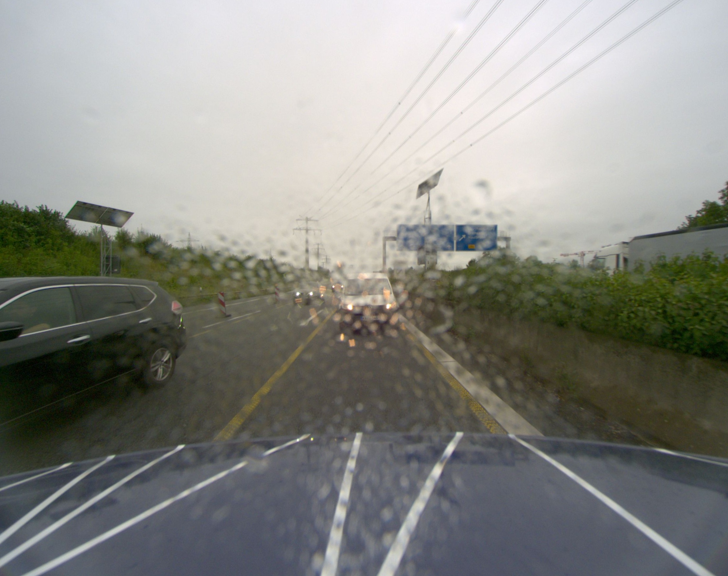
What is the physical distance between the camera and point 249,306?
20.7 m

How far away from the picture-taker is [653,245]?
50.7ft

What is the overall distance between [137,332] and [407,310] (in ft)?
41.5

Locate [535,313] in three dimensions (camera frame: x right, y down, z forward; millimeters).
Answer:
(2575, 380, 4498)

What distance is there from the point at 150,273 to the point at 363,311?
90.9ft

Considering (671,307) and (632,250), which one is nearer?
(671,307)

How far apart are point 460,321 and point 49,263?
25.5 metres

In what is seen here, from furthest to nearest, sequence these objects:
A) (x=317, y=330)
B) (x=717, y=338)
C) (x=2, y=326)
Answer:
(x=317, y=330) > (x=2, y=326) > (x=717, y=338)

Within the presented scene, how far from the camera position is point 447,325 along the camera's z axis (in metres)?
8.36

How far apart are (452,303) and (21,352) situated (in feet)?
27.0

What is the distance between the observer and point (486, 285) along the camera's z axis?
698 cm

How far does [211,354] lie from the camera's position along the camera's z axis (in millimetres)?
7016

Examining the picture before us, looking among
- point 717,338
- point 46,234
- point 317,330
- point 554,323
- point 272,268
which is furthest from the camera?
point 272,268

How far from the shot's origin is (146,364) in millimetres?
4107

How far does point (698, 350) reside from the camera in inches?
93.4

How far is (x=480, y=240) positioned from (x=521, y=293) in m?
45.7

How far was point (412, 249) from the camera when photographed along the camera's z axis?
156 feet

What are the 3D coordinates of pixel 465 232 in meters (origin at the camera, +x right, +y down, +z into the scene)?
(16.24, -8.89, 47.45)

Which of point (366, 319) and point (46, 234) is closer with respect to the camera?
point (366, 319)

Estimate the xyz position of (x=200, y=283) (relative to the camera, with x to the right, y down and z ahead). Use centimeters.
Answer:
(-1868, -58, 3362)

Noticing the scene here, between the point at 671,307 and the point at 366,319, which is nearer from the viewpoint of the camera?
the point at 671,307

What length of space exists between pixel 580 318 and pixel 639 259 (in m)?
17.4

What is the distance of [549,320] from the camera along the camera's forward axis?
414 centimetres
